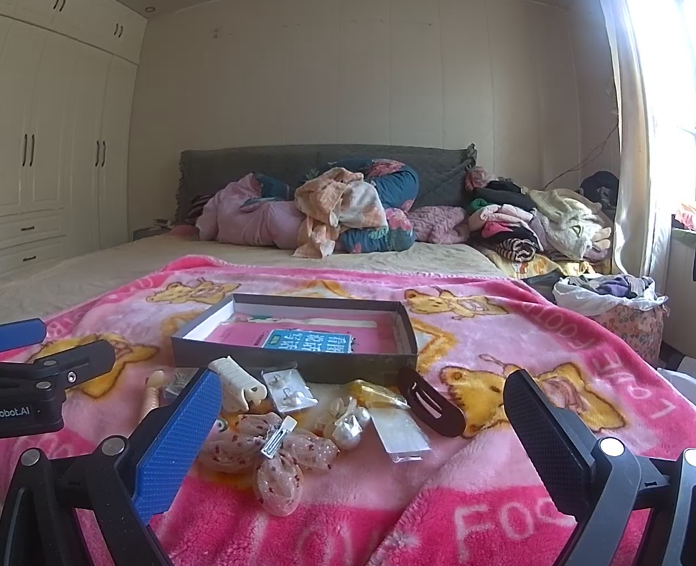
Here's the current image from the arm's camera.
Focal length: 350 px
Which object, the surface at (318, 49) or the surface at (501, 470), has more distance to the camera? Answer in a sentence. Ranking the surface at (318, 49) and the surface at (501, 470) by depth, the farther comes out as the surface at (318, 49).
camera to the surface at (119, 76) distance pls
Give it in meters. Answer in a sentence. The image puts the surface at (119, 76) at a depth of 2.17 m.
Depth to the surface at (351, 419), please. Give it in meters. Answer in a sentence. The surface at (351, 419) has a depth from the camera of 0.29 m.
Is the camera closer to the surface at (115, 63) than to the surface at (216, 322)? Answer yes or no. No.
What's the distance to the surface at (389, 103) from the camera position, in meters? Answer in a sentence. Measured from the camera, the surface at (389, 103) is 2.30 m away.
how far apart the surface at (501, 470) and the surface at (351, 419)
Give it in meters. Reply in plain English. Straight-line distance, the surface at (501, 470) to the surface at (351, 419): 0.14 m.
